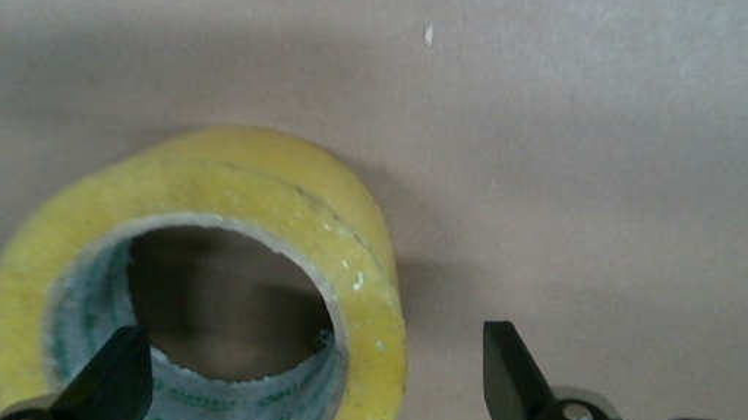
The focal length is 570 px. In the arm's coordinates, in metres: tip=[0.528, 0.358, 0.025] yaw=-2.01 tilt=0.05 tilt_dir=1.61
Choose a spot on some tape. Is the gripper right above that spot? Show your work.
Tape: at (316, 419)
Spot straight below the gripper: (324, 301)
Offset right in the picture ≈ 0.001 m
Offset up in the picture ≈ -0.017 m
Picture right, in the arm's axes = (cos(yaw), sin(yaw)) = (cos(-2.01), sin(-2.01)) = (-0.425, -0.905)
Picture up, in the arm's axes = (-sin(yaw), cos(yaw)) = (0.905, -0.425)
Move = offset right × picture right + offset up × picture up = 0.001 × (-0.425, -0.905) + (-0.017) × (0.905, -0.425) = (-0.016, 0.006) m
Goal = tip + move = (0.528, 0.358) + (-0.016, 0.006) = (0.512, 0.364) m
Length of the move = √((-0.016)² + 0.006²) = 0.017 m
Lined up (within 0.02 m)? 0.017 < 0.02, so yes
